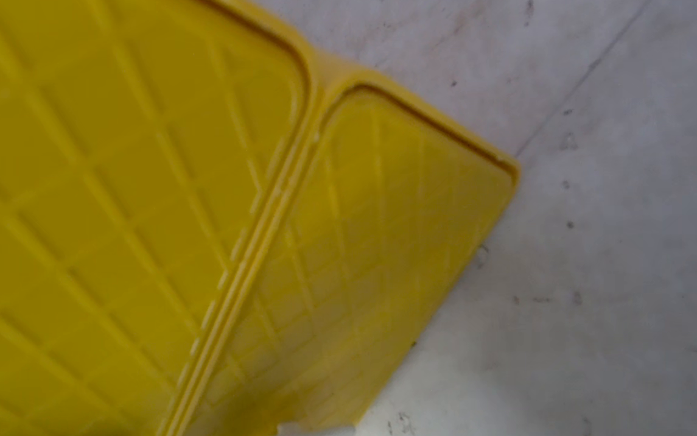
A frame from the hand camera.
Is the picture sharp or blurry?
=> The picture is somewhat blurry.
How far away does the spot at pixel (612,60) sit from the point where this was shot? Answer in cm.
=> 11.6 cm
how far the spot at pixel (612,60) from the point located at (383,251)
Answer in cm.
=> 7.0 cm
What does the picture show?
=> A close-up of a yellow object with a raised diamond grid pattern and rounded rims, against a pale, marked surface.
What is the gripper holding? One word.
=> Unclear
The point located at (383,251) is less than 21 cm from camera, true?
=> yes
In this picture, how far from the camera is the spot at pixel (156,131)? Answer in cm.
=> 5.0 cm
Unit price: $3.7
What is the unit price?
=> $3.7
